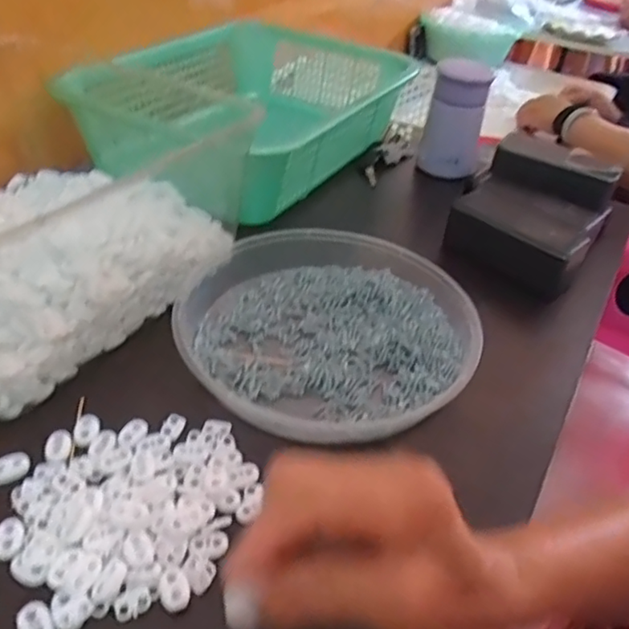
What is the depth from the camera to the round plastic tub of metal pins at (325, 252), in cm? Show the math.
Edges: (172, 336), (483, 336)
Actual size across the view ≈ 25.0 cm
Size in the image = 483 - 172 = 311 px
Focal length ≈ 590 px
Depth = focal length × actual size / size in the image = 590 × 25.0 / 311 = 47.4 cm
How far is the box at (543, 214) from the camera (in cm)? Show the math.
Edges: (564, 146), (498, 272)
Actual size across the view ≈ 14.8 cm
Size in the image = √((564 - 498)² + (272 - 146)²) = 142 px
Depth = focal length × actual size / size in the image = 590 × 14.8 / 142 = 61.5 cm
